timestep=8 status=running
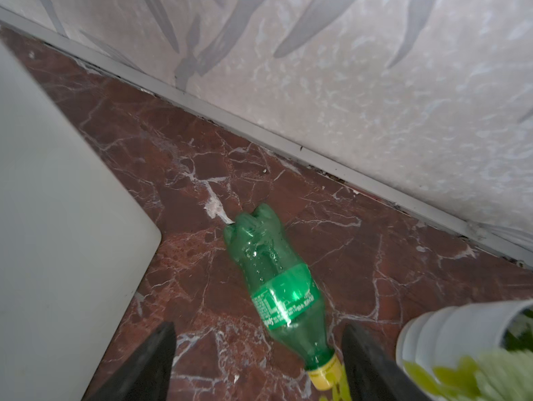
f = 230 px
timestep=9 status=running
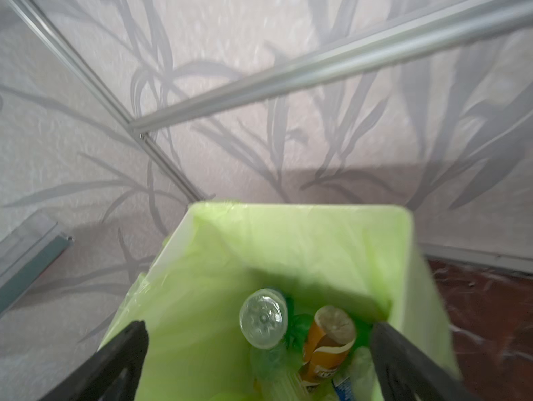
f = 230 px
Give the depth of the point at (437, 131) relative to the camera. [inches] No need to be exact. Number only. 13
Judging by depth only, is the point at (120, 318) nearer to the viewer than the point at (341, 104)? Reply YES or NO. YES.
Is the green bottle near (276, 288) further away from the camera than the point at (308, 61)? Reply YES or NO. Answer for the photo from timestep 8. NO.
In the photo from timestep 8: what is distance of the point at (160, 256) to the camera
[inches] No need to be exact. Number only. 10
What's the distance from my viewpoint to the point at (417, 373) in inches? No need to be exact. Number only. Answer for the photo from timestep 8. 6
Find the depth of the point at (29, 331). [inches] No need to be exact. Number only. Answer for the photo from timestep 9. 21
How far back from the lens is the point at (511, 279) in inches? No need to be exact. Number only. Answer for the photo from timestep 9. 15
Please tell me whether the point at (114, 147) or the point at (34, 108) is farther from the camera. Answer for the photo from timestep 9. point at (114, 147)
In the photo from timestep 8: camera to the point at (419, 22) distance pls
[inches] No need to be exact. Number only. 7
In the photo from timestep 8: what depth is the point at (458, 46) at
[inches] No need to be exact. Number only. 8
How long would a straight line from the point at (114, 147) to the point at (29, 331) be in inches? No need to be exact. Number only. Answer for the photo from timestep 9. 19
